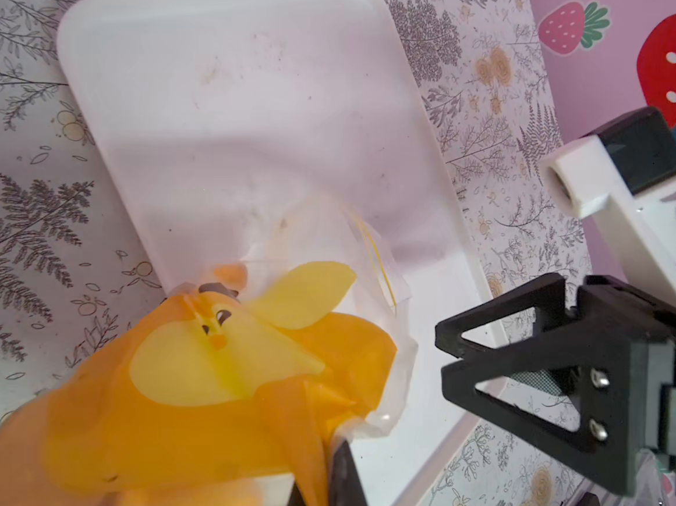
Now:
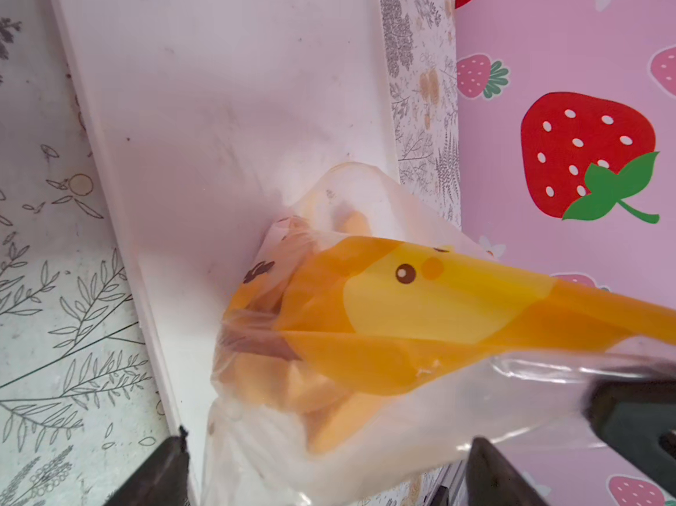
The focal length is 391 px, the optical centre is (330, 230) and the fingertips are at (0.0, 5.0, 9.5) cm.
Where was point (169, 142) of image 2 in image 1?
[201, 222]
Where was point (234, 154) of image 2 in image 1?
[257, 213]
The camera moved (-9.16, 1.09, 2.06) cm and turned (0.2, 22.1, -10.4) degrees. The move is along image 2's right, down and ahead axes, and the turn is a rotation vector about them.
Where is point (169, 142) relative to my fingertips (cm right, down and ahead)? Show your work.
Match in image 1: (201, 222)
Lens distortion: small
Without the rotation = (201, 222) rotated by (-0.2, -22.1, 10.4) degrees = (4, 177)
Parallax in x = 4 - 169 = -165 px
Pixels from centre = 4 - 330 = -326 px
Depth = (focal length * move right - pixels from centre * move ahead) / parallax = (391 * (-9.16) - (-326) * 2.06) / (-165) = (-3581.56 - (-671.56)) / (-165) = -2910 / (-165) = 17.6 cm
Right of the camera ~ -7.2 cm
Down from the camera ~ -3.7 cm
From the fingertips = (right, down, depth) - fingertips = (-7.2, -3.7, 17.6) - (0.0, 5.0, 9.5) = (-7.2, -8.7, 8.1) cm
Is that point where the fingertips would close? no
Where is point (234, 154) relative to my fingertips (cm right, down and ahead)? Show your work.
Match in image 1: (257, 213)
Lens distortion: small
Without the rotation = (257, 213) rotated by (-0.2, -22.1, 10.4) degrees = (86, 181)
Parallax in x = 86 - 234 = -148 px
Pixels from centre = 86 - 330 = -244 px
Depth = (focal length * move right - pixels from centre * move ahead) / parallax = (391 * (-9.16) - (-244) * 2.06) / (-148) = (-3581.56 - (-502.64)) / (-148) = -3078.92 / (-148) = 20.8 cm
Right of the camera ~ -5.1 cm
Down from the camera ~ -3.8 cm
From the fingertips = (right, down, depth) - fingertips = (-5.1, -3.8, 20.8) - (0.0, 5.0, 9.5) = (-5.1, -8.8, 11.3) cm
Is that point where the fingertips would close? no
